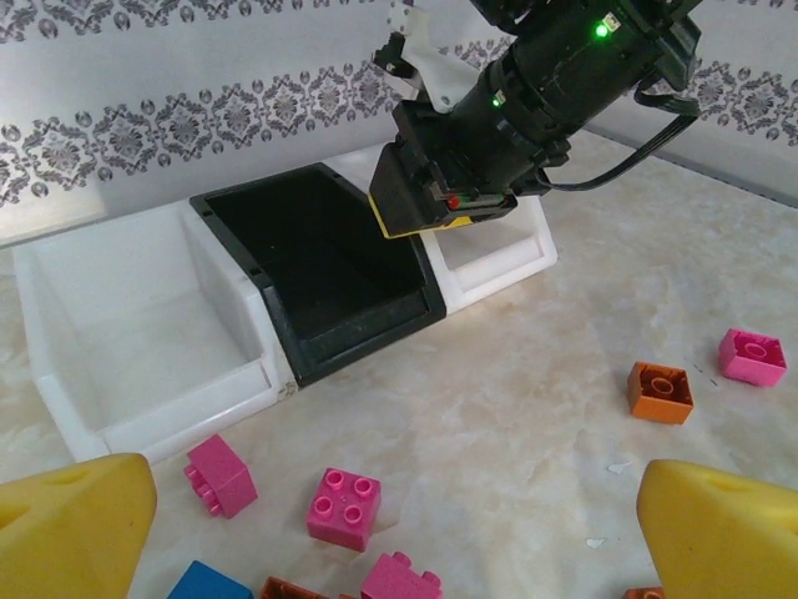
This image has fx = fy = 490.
Suppose the image is cut in two down the middle and only the left piece is saved. Is the blue brick seen at <208, 579> in the saved piece? -> yes
If this photo were flipped left-to-right, would the orange-brown lego seen at <661, 398> be to the left or right of the blue brick seen at <208, 579>? -> left
In image coordinates where y increases downward, which object has the smaller y value: the orange-brown lego seen at <661, 398> or the blue brick seen at <208, 579>? -> the orange-brown lego
